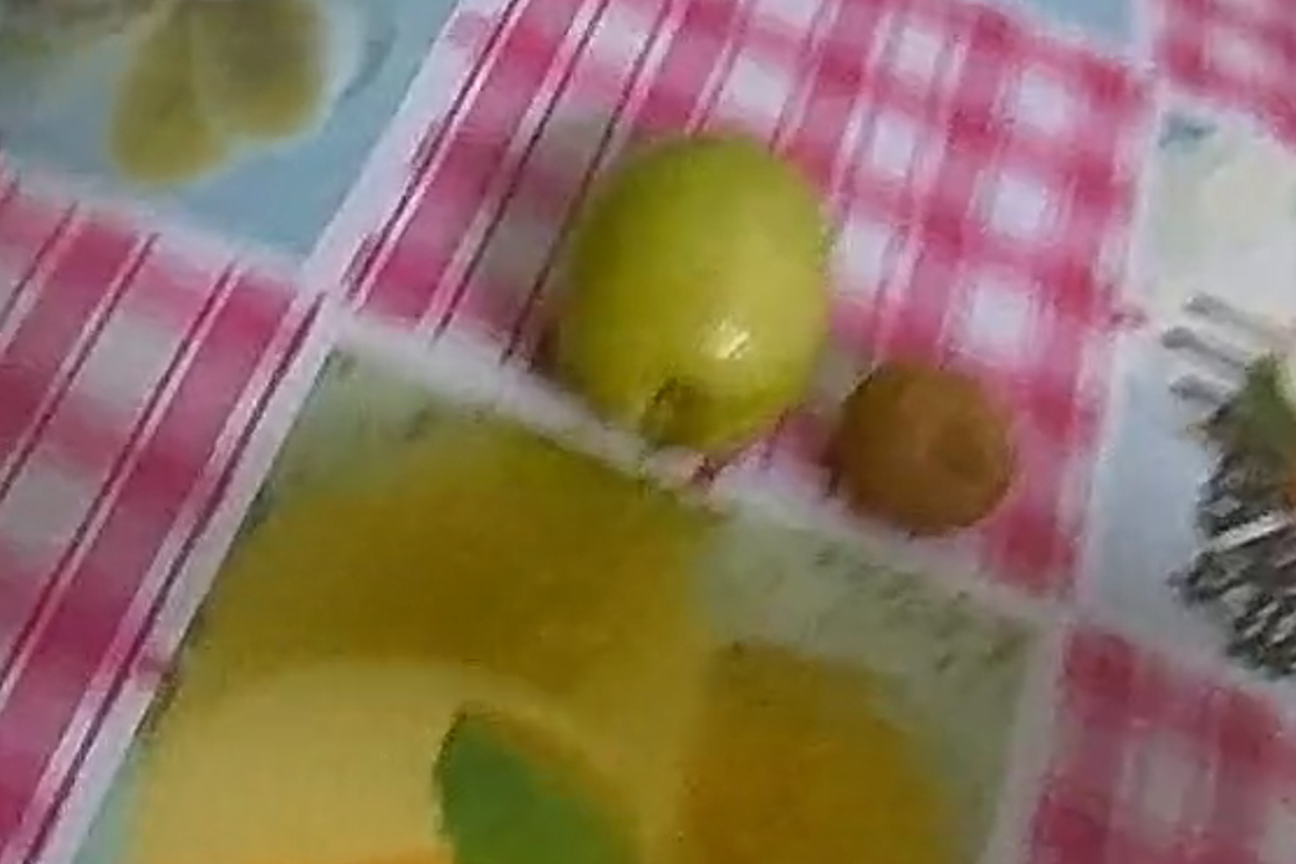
1. If the small brown fruit at (x=921, y=450) were pushed sideways toward the image's nearest edge, would it go right or left?
Right
2. If I poke the small brown fruit at (x=921, y=450) on its left side, will it slide toward the centre of the photo?
No
